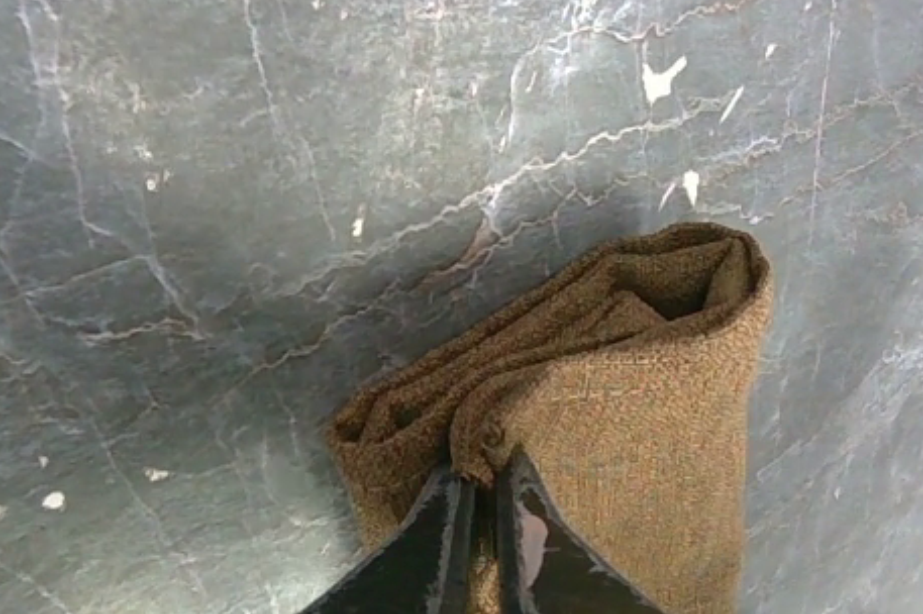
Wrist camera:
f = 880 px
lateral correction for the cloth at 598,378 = right
